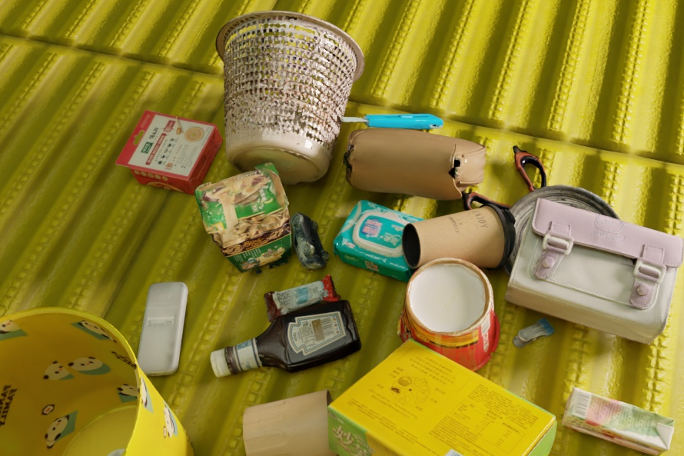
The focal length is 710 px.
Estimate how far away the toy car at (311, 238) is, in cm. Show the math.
Edge pixels: (296, 213), (318, 269)
Actual size ≈ 8.7 cm
Size in pixels = √((318 − 296)² + (269 − 213)²) = 60 px
Depth = focal length × actual size / size in pixels = 710 × 8.7 / 60 = 102.9 cm
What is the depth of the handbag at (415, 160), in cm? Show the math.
Edge pixels: (344, 153), (484, 171)
Actual size ≈ 20.4 cm
Size in pixels = √((484 − 344)² + (171 − 153)²) = 141 px
Depth = focal length × actual size / size in pixels = 710 × 20.4 / 141 = 102.7 cm
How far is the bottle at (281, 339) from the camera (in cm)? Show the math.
Edge pixels: (211, 367), (355, 321)
Actual size ≈ 20.1 cm
Size in pixels = √((355 − 211)² + (367 − 321)²) = 151 px
Depth = focal length × actual size / size in pixels = 710 × 20.1 / 151 = 94.5 cm
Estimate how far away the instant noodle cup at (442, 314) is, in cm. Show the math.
Edge pixels: (462, 260), (462, 366)
Actual size ≈ 13.7 cm
Size in pixels = 366 − 260 = 106 px
Depth = focal length × actual size / size in pixels = 710 × 13.7 / 106 = 91.8 cm
